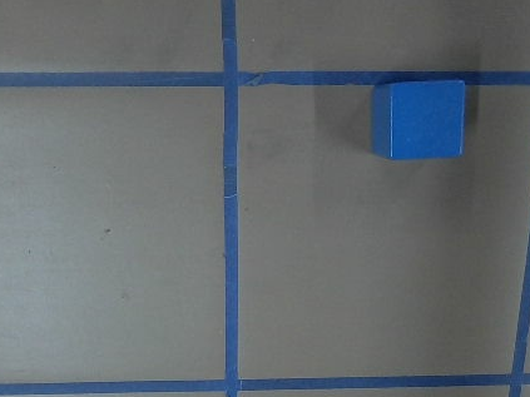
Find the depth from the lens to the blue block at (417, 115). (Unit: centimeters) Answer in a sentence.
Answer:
From where the picture was taken, the blue block at (417, 115) is about 38.1cm away.
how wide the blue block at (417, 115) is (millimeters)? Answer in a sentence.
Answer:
To grasp the blue block at (417, 115), the gripper must open about 62mm.
